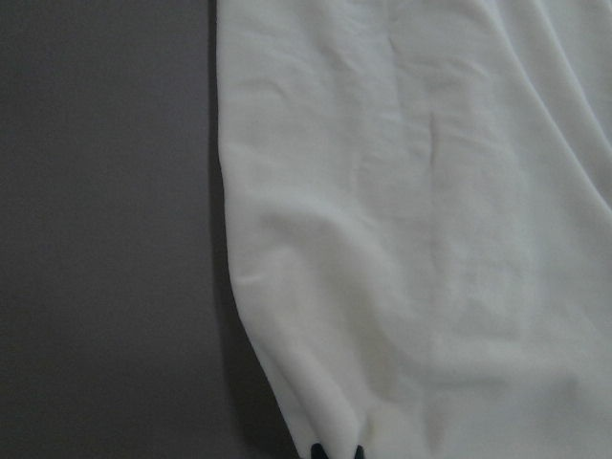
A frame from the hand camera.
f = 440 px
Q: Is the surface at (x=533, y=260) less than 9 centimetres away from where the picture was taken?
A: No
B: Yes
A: A
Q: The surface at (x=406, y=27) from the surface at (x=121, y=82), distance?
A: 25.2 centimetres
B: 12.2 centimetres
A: B
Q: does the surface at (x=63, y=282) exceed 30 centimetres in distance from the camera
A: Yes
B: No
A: B
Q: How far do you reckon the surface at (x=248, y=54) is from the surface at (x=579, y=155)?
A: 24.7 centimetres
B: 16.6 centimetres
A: B
